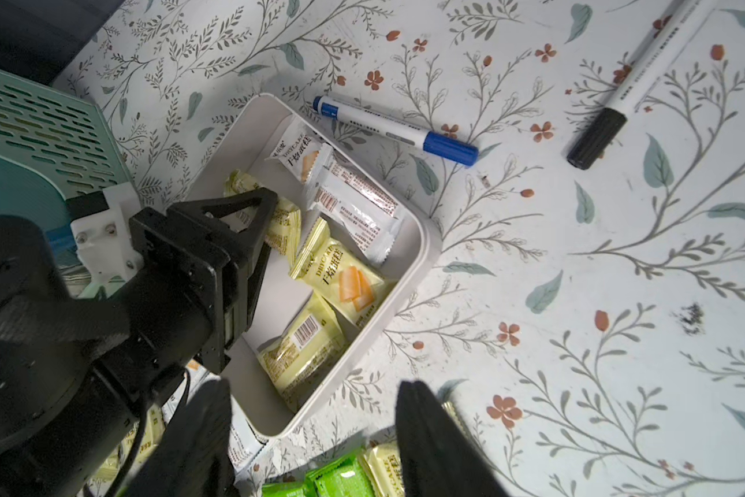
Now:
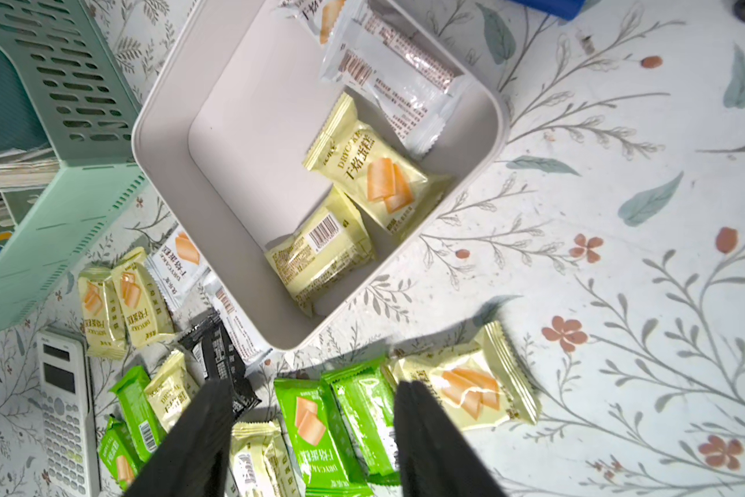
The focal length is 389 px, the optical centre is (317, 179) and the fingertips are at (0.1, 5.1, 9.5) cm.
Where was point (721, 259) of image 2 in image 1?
[601, 336]
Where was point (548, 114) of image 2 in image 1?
[467, 230]
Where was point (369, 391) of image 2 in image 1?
[349, 484]
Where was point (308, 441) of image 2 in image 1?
out of view
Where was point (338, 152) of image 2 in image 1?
[316, 263]
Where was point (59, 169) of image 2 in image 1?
[90, 282]
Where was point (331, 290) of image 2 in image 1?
[313, 385]
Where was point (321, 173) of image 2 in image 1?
[304, 280]
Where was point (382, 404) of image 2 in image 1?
[360, 495]
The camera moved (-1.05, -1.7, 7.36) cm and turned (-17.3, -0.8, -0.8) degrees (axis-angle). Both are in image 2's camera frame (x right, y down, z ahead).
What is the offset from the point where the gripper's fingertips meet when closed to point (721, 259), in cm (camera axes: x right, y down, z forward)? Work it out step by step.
Same point in image 1: (601, 336)
Lens distortion: small
Corrected for the turn = (601, 336) rotated by (17.3, 0.8, 0.8) degrees = (587, 215)
Disparity in x = 587 - 721 = -134 px
Pixels from centre = 587 - 317 = 270 px
Depth = (focal length * move right - pixels from centre * move ahead) / disparity = (389 * (-1.05) - 270 * 7.36) / (-134) = (-408.45 - 1987.2) / (-134) = -2395.65 / (-134) = 17.9 cm
Right of the camera: about 18.7 cm
Down from the camera: about 3.5 cm
From the fingertips = (right, down, depth) - fingertips = (18.7, 3.5, 17.9) - (0.1, 5.1, 9.5) = (18.6, -1.6, 8.4) cm
Between the fingers? no
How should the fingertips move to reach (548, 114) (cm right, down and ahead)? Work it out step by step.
Same point in image 1: (467, 230)
Lens distortion: small
Corrected for the turn = (467, 230) rotated by (17.3, 0.8, 0.8) degrees = (474, 114)
Disparity in x = 474 - 548 = -74 px
Pixels from centre = 474 - 317 = 157 px
Depth = (focal length * move right - pixels from centre * move ahead) / disparity = (389 * (-1.05) - 157 * 7.36) / (-74) = (-408.45 - 1155.52) / (-74) = -1563.97 / (-74) = 21.1 cm
Right of the camera: about 12.6 cm
Down from the camera: about -3.3 cm
From the fingertips = (right, down, depth) - fingertips = (12.6, -3.3, 21.1) - (0.1, 5.1, 9.5) = (12.5, -8.4, 11.6) cm
Between the fingers? no
